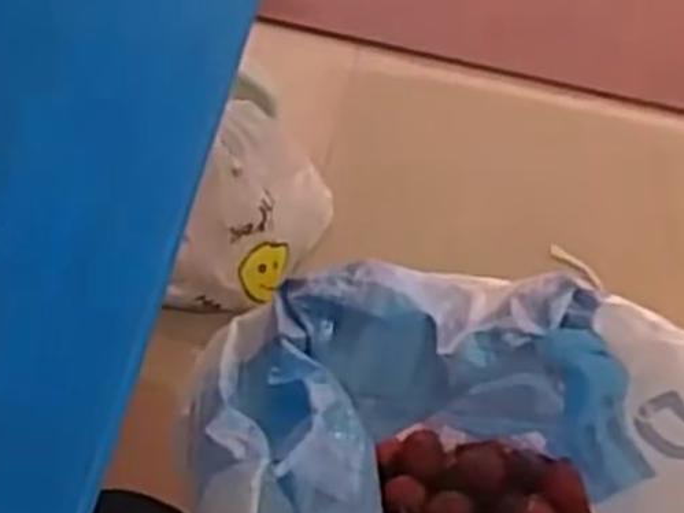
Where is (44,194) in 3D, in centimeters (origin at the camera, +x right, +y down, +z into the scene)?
(-14.6, -3.1, 49.7)

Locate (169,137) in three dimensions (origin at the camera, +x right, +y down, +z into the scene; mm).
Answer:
(-88, -59, 521)

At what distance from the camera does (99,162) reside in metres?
0.51

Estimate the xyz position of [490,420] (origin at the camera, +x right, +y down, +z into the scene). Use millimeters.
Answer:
(130, 151, 992)

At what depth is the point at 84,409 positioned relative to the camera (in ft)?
1.46

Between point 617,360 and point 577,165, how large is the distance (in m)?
0.68

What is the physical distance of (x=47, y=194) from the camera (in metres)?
0.50

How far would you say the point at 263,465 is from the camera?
0.69 m

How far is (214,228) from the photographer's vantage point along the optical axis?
45.24 inches

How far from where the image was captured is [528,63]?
1486 mm

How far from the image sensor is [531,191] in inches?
56.42

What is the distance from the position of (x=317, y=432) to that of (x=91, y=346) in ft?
1.04

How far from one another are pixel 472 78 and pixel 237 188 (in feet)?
1.49

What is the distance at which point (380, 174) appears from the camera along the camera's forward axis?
1.41 metres

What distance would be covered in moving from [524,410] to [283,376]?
0.974 ft

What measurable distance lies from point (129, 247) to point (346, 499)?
0.33 m

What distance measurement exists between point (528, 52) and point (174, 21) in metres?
0.99

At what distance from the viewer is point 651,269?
1.39 metres
